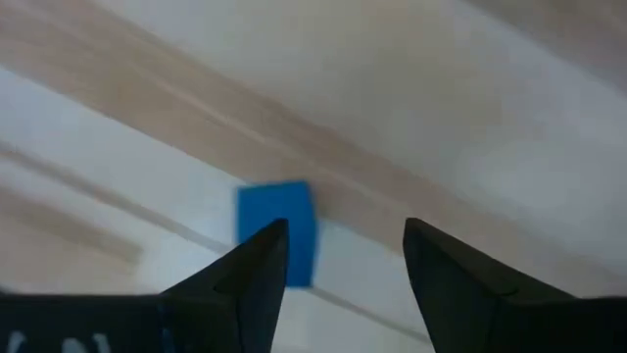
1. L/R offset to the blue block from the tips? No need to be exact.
1 inch left
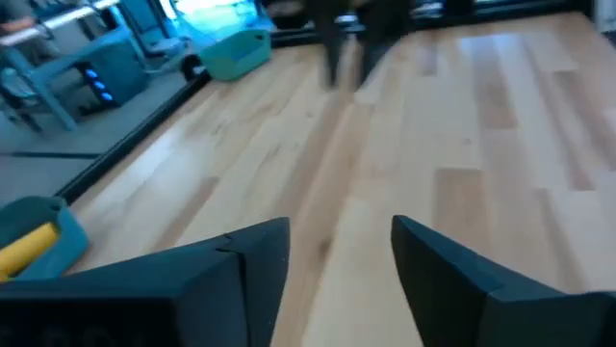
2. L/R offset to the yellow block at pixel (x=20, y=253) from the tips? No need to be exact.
14 inches left
